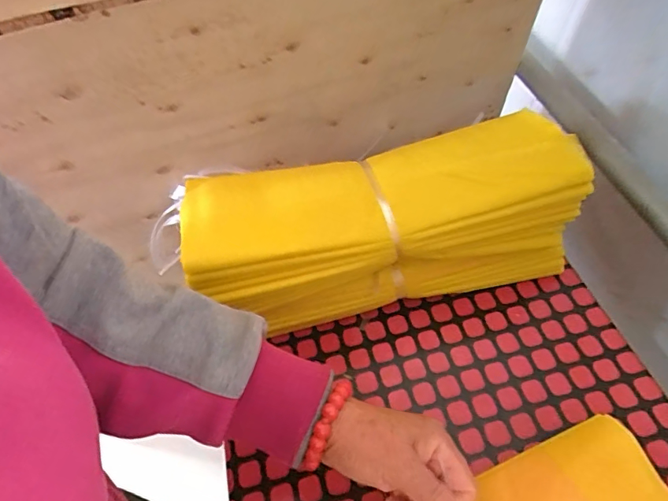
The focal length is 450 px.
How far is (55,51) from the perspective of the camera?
1.305ft

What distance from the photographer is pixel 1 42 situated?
378mm

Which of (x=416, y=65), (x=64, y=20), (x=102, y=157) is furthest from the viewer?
(x=416, y=65)

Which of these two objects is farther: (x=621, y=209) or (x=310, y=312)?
(x=621, y=209)

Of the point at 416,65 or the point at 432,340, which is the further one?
the point at 416,65

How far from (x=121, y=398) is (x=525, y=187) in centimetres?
37.1

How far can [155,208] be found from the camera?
0.589 metres

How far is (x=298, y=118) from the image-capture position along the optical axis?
1.872ft

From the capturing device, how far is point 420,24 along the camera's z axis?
554mm

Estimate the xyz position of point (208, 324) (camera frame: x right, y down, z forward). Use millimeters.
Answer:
(-86, 51, 310)

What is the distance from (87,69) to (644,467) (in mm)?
549

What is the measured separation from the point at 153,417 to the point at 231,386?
62mm

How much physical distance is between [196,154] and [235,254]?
22.6 cm

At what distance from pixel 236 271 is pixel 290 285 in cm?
5.0

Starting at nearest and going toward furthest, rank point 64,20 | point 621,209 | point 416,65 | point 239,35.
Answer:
point 64,20 → point 239,35 → point 416,65 → point 621,209

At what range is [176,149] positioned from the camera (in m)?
0.533

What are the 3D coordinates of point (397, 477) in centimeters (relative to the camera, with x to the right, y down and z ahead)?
(4.0, 14.5, 28.8)

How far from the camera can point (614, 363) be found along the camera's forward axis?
454mm

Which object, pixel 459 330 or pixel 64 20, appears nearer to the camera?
pixel 64 20

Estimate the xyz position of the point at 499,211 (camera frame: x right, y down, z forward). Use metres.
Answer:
(0.150, -0.035, 0.410)

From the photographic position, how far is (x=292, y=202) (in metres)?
0.416

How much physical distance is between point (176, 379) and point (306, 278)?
0.147 metres

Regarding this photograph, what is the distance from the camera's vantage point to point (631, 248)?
27.79 inches
